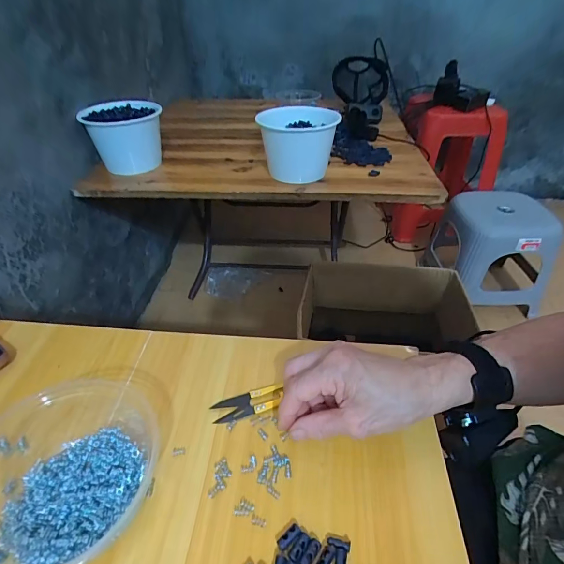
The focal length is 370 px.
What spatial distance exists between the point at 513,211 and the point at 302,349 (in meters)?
0.96

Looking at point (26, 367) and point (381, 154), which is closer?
point (26, 367)

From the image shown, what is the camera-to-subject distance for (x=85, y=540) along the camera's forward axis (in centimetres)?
25.5

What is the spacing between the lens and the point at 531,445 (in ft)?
1.19

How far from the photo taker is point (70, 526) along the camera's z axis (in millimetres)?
261

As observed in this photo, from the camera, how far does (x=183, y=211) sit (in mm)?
1212

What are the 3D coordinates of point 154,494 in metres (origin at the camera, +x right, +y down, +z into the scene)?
(-0.103, 0.171, 0.296)

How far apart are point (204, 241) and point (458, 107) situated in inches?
38.70

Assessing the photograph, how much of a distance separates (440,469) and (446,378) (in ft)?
0.24

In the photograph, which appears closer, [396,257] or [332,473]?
[332,473]

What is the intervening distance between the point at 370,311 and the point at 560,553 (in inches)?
27.64

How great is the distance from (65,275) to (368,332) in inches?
30.32

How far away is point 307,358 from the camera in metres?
0.32

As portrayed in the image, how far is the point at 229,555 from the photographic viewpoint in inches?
10.28

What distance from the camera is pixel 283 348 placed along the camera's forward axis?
15.78 inches

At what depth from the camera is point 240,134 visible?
1029mm

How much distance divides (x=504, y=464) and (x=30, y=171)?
826mm

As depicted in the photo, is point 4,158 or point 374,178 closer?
point 4,158

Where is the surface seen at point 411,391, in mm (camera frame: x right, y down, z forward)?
(100, 84, 282)

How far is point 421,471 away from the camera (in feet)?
0.96

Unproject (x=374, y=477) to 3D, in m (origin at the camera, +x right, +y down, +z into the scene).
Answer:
(0.074, 0.156, 0.294)

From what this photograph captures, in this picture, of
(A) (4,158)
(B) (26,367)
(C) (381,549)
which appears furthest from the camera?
(A) (4,158)

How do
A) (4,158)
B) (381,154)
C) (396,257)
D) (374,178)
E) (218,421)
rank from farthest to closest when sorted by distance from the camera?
(396,257), (381,154), (374,178), (4,158), (218,421)
